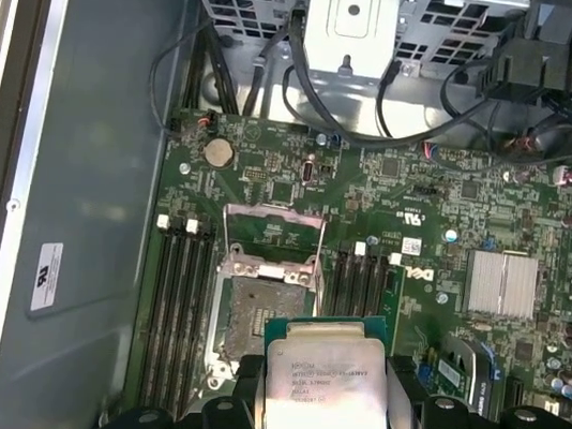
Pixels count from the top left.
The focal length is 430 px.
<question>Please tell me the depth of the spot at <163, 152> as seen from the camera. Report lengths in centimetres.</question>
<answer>Somewhere near 30.9 centimetres.</answer>
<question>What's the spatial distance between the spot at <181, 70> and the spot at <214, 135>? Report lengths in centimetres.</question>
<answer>It's about 6.1 centimetres.</answer>
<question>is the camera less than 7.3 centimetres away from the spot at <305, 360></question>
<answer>no</answer>
